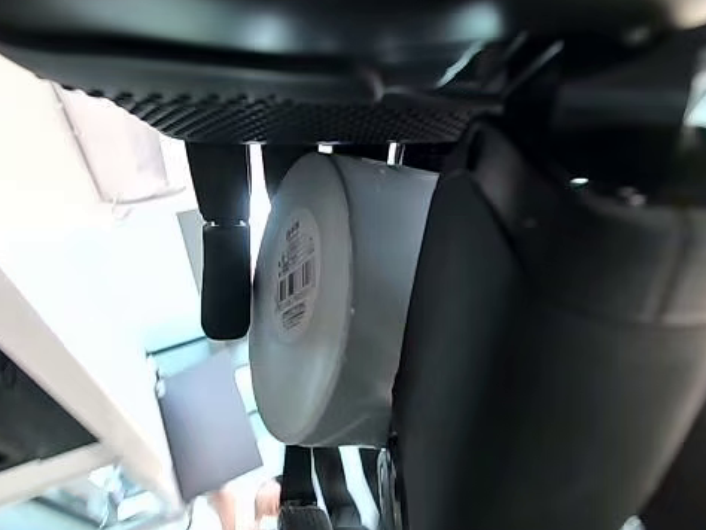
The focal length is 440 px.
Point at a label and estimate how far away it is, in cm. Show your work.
Position in the image: (297, 267)
Edges: (292, 340), (303, 208)
Size in pixels = sqrt((303 - 292)**2 + (340 - 208)**2) = 132 px
Physical size ~ 2.9 cm
Distance = focal length * physical size / size in pixels = 440 * 2.9 / 132 = 9.7 cm
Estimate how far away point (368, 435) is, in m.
0.09
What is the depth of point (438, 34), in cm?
4.4
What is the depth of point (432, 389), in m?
0.06
